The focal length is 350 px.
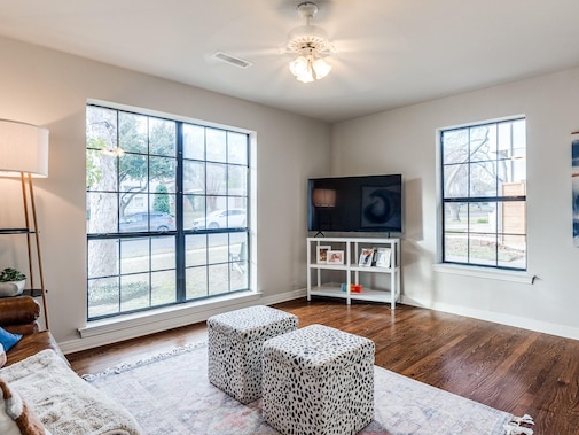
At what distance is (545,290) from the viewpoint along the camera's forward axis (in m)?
3.25

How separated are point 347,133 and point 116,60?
300cm

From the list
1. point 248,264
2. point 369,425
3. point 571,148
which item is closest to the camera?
point 369,425

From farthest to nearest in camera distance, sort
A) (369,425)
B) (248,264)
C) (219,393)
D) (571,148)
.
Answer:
1. (248,264)
2. (571,148)
3. (219,393)
4. (369,425)

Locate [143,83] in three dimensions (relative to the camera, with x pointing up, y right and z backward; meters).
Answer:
(1.29, -1.38, -3.45)

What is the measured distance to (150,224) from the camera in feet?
12.0

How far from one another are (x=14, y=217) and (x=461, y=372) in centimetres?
356

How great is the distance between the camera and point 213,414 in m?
2.08

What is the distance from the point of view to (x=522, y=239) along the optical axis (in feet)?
11.4

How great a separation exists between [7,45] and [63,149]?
0.82 meters

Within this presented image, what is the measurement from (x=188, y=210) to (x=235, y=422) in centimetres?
240

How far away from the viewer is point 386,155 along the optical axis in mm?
4527

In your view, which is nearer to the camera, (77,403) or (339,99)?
(77,403)

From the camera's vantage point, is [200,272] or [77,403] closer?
[77,403]

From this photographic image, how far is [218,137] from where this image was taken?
4163 mm

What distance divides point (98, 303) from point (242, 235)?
1.66m

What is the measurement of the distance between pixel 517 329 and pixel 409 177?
2.03 metres

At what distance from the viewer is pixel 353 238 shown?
4812mm

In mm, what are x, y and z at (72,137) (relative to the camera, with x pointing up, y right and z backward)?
(679, -1818, -3089)

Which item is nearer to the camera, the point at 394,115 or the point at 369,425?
the point at 369,425

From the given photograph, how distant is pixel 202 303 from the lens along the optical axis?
3.88 m

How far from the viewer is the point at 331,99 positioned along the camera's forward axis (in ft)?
13.4

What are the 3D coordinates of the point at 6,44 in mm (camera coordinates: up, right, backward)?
(1314, -2135, -2801)
